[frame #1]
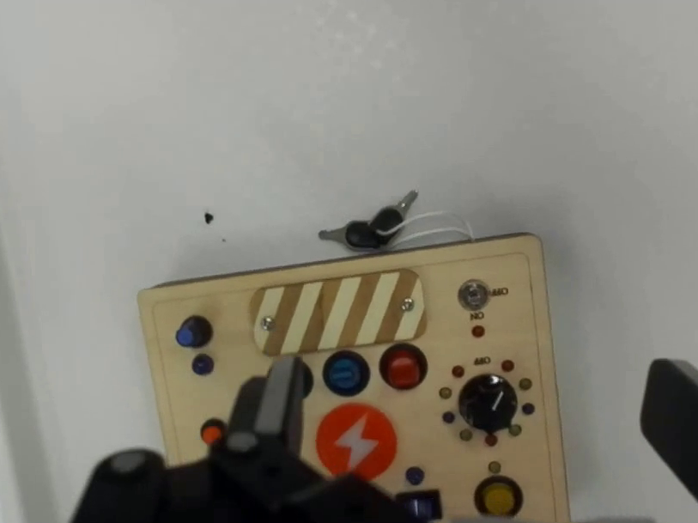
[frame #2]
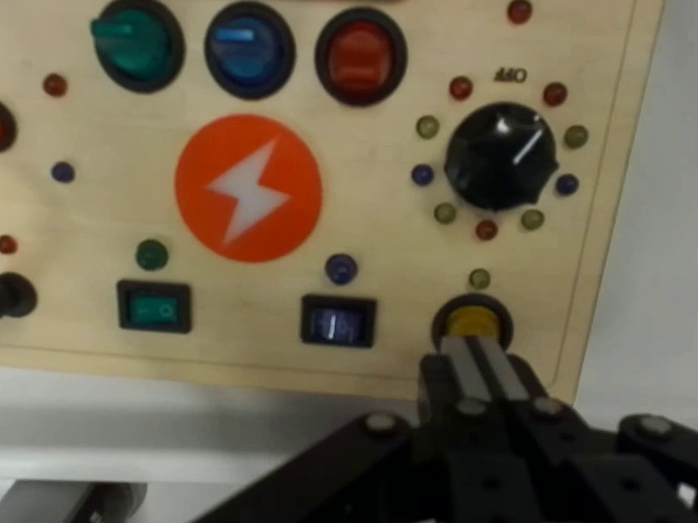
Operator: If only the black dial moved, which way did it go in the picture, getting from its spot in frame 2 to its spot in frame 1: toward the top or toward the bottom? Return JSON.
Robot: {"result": "toward the bottom"}
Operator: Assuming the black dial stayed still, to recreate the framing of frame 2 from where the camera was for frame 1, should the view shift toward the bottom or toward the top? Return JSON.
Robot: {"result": "toward the bottom"}
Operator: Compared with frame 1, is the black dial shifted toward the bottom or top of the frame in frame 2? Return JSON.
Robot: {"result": "top"}
